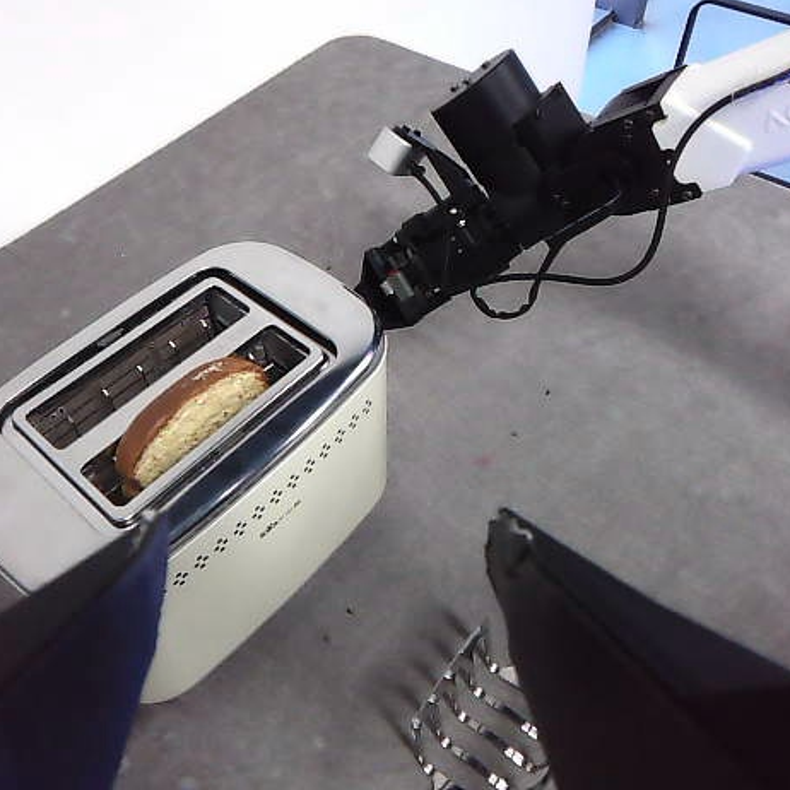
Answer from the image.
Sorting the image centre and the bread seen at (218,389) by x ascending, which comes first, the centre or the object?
the object

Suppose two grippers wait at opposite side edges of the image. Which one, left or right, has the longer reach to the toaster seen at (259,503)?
right

